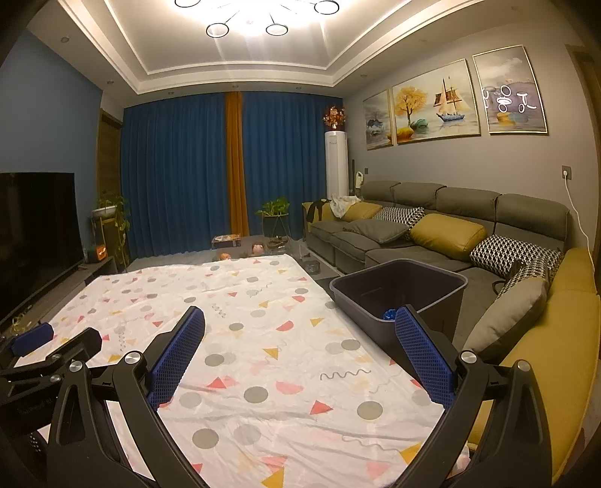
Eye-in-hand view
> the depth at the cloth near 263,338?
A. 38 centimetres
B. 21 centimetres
A.
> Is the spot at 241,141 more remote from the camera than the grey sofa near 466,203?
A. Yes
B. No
A.
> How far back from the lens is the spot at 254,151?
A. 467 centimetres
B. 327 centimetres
B.
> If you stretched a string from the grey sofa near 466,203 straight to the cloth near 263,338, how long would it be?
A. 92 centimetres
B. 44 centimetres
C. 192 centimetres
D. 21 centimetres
C.
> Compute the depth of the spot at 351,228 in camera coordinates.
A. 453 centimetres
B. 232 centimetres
B.
